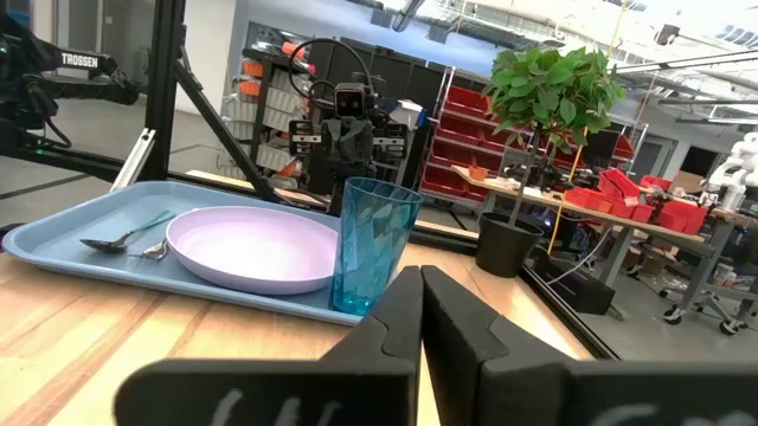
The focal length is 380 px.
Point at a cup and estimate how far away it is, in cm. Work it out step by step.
Position in the image: (380, 205)
Opposite edges: (339, 240), (399, 255)
Span in pixels = √((399 - 339)² + (255 - 240)²) = 62 px
Physical span ≈ 6.8 cm
Distance = focal length × physical span / span in pixels = 380 × 6.8 / 62 = 41.7 cm
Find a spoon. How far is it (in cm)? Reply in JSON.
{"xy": [103, 246], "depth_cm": 44.6}
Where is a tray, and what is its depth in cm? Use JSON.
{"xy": [43, 243], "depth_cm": 42.9}
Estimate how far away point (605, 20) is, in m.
3.93
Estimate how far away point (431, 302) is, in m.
0.08
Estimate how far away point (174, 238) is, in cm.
46.4
